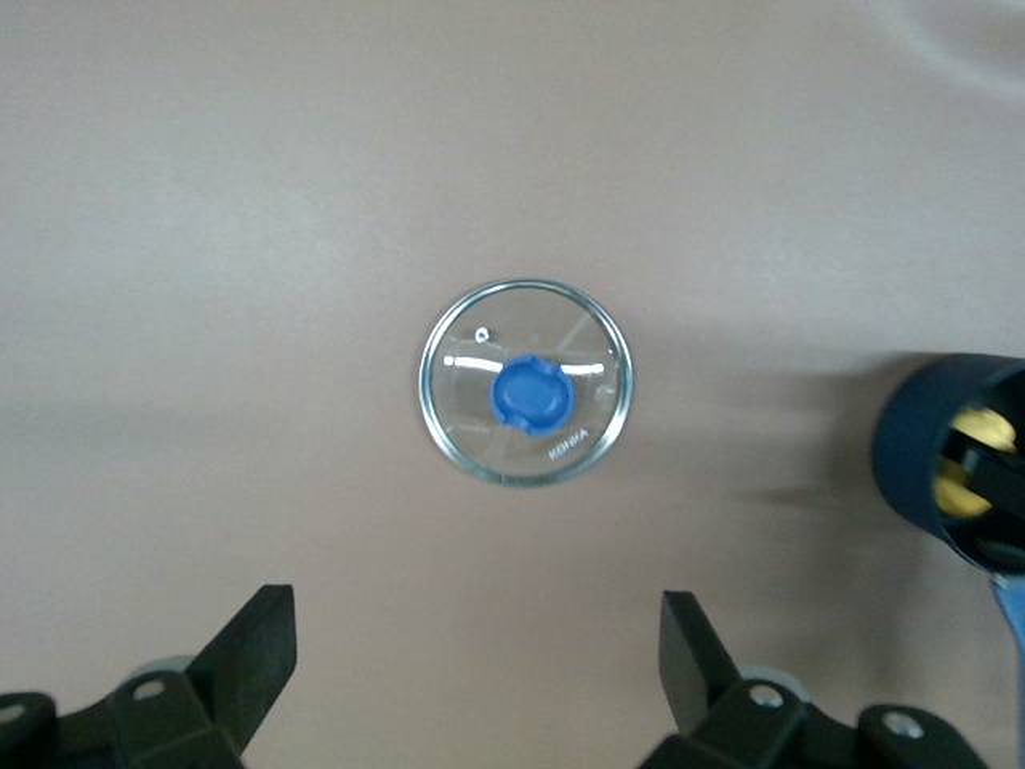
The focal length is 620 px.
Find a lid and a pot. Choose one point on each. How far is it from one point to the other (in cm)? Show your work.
Lid: pixel (526, 385), depth: about 45.3 cm
Pot: pixel (937, 465), depth: about 49.3 cm
Gap in the image plane: about 33.7 cm
Depth gap = 49.3 - 45.3 = 4.0 cm
Straight-line distance = sqrt(gap in the image plane^2 + depth gap^2) = sqrt(33.7^2 + 4.0^2) = 33.9 cm
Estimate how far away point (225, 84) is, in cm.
46.3
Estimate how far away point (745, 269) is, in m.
0.505
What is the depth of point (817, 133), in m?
0.490
